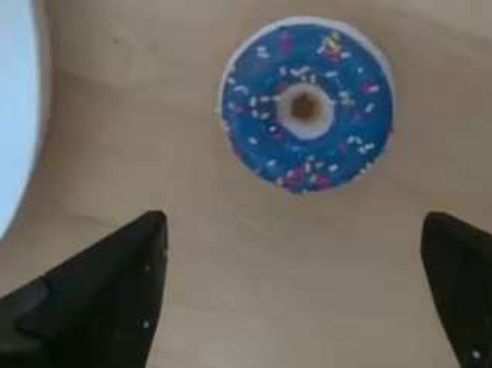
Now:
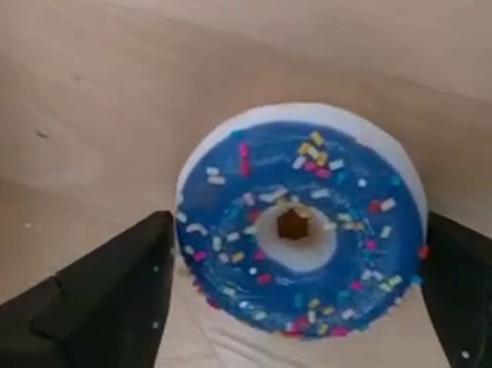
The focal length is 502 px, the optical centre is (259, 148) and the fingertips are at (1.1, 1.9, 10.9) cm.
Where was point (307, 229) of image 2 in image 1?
[313, 109]
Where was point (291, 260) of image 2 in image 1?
[298, 130]
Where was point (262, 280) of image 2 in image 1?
[276, 137]
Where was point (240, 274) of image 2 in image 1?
[263, 130]
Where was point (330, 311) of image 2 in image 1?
[321, 165]
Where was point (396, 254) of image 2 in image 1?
[374, 125]
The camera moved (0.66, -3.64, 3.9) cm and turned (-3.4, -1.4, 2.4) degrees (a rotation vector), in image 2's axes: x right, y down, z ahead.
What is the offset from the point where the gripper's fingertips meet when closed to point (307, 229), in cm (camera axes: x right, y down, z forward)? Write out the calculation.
Match in image 1: (313, 109)
Lens distortion: small
Without the rotation = (313, 109) rotated by (3.4, 1.4, -2.4) degrees = (324, 76)
Shift in y = 76 - 229 = -153 px
Pixels from centre = 76 - 148 = -72 px
Depth = (focal length * move down - pixels from centre * move ahead) / shift = (502 * (-3.64) - (-72) * 3.9) / (-153) = (-1827.28 - (-280.8)) / (-153) = -1546.48 / (-153) = 10.1 cm
Right of the camera = (x - centre x) * depth / focal length = (307 - 259) * 10.1 / 502 = 1.0 cm
Down from the camera = (y - centre y) * depth / focal length = (229 - 148) * 10.1 / 502 = 1.6 cm
Offset = (right, down, depth) - fingertips = (1.0, 1.6, 10.1) - (1.1, 1.9, 10.9) = (-0.1, -0.3, -0.8) cm
Would closing now pinch that exact spot? yes
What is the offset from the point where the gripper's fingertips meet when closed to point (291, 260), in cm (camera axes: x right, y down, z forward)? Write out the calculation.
Match in image 1: (298, 130)
Lens distortion: small
Without the rotation = (298, 130) rotated by (3.4, 1.4, -2.4) degrees = (309, 98)
Shift in y = 98 - 260 = -162 px
Pixels from centre = 98 - 148 = -50 px
Depth = (focal length * move down - pixels from centre * move ahead) / shift = (502 * (-3.64) - (-50) * 3.9) / (-162) = (-1827.28 - (-195)) / (-162) = -1632.28 / (-162) = 10.1 cm
Right of the camera = (x - centre x) * depth / focal length = (291 - 259) * 10.1 / 502 = 0.6 cm
Down from the camera = (y - centre y) * depth / focal length = (260 - 148) * 10.1 / 502 = 2.3 cm
Offset = (right, down, depth) - fingertips = (0.6, 2.3, 10.1) - (1.1, 1.9, 10.9) = (-0.5, 0.4, -0.8) cm
Would closing now pinch that exact spot? yes
